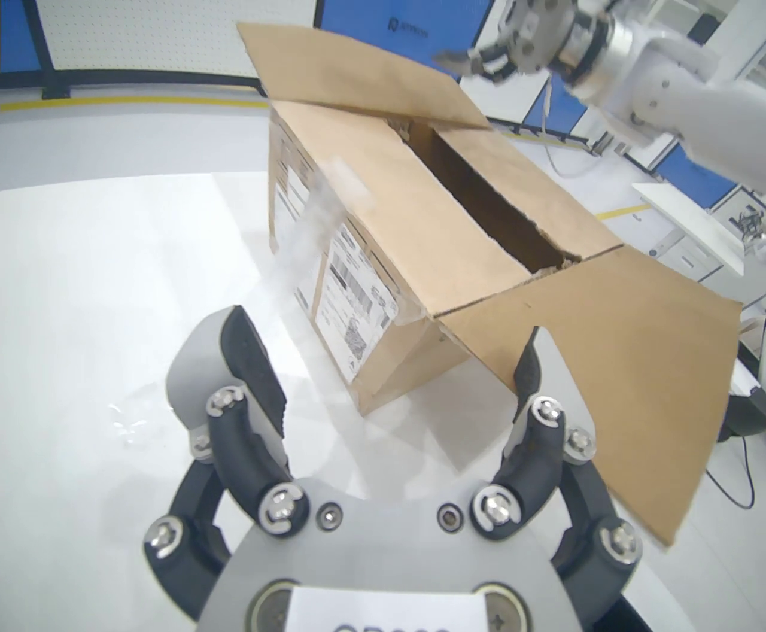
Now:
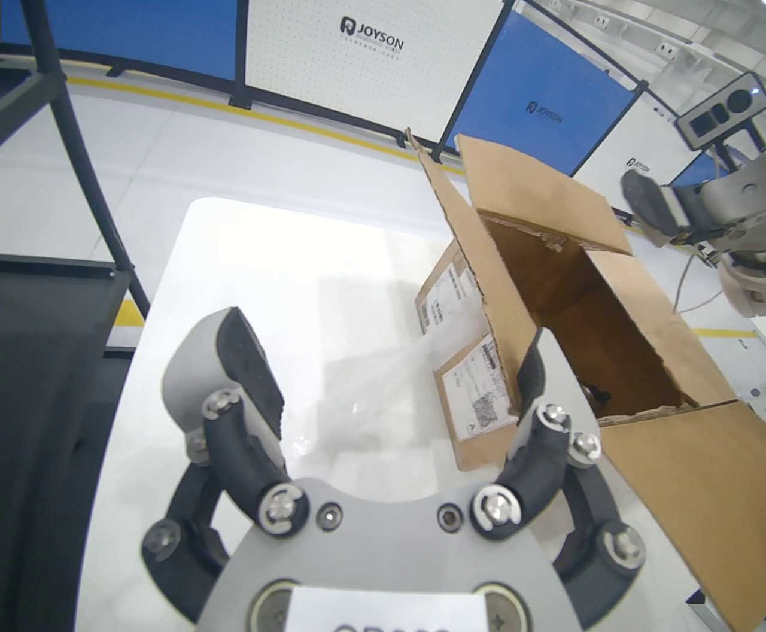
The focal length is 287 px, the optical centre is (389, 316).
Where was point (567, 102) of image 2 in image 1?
[428, 11]
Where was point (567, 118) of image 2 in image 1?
[432, 29]
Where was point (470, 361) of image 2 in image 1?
[327, 292]
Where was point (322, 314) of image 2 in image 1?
[146, 296]
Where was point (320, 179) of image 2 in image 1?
[180, 155]
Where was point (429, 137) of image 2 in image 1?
hidden
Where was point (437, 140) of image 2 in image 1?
hidden
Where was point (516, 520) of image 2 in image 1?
on the gripper
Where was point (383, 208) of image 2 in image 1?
[266, 170]
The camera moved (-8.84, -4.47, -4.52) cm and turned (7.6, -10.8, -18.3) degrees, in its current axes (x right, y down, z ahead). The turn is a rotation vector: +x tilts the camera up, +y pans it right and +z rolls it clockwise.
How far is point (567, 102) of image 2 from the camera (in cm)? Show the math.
Match in image 1: (428, 11)
Lens distortion: too large to triangulate
Estimated depth ≈ 221.9 cm
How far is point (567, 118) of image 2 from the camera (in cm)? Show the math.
Match in image 1: (432, 29)
Lens distortion: too large to triangulate
Estimated depth ≈ 233.2 cm
